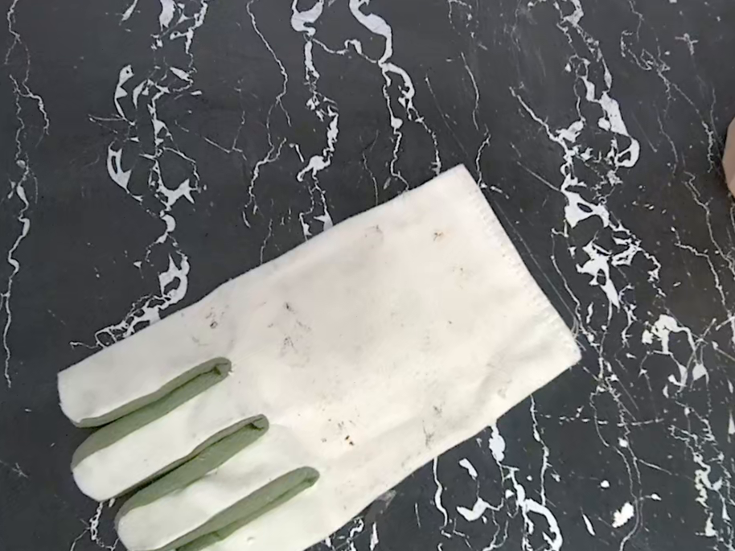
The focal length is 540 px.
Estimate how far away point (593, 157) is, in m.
0.340
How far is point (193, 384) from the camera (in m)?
0.278
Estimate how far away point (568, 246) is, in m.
0.324
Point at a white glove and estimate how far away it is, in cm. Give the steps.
Location: (276, 404)
Edge pixels: (133, 489), (529, 275)
Size in the image = √((529 − 133)² + (489 − 275)²) = 450 px
Actual size ≈ 23.6 cm
Distance from the camera = focal length × actual size ÷ size in the image = 540 × 23.6 ÷ 450 = 28.3 cm
